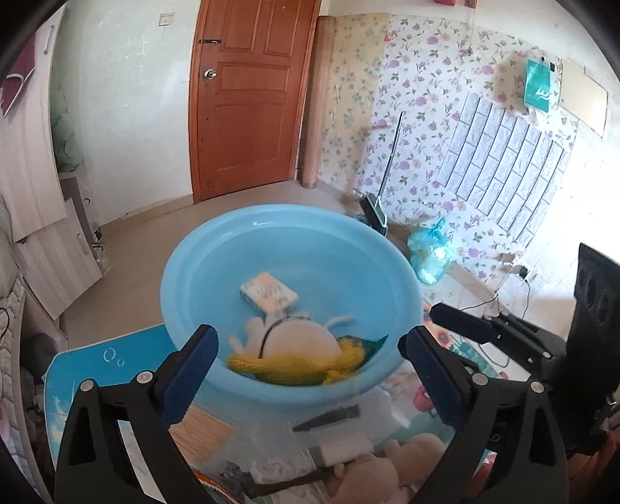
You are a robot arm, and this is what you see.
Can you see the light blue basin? yes
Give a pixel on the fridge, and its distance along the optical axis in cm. I don't see any fridge in this image.
